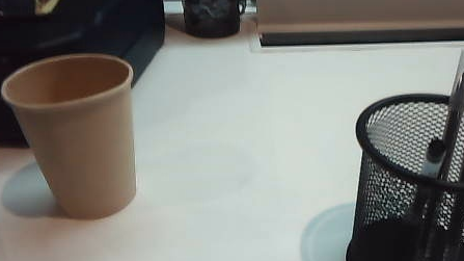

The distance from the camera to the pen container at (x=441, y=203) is 0.220 metres.
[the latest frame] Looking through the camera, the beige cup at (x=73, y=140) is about 0.286 metres away.
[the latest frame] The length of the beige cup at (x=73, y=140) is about 0.110 metres.
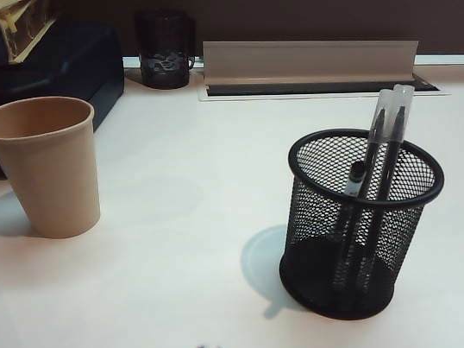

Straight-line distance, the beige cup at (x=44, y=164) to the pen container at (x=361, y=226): 0.213 metres.
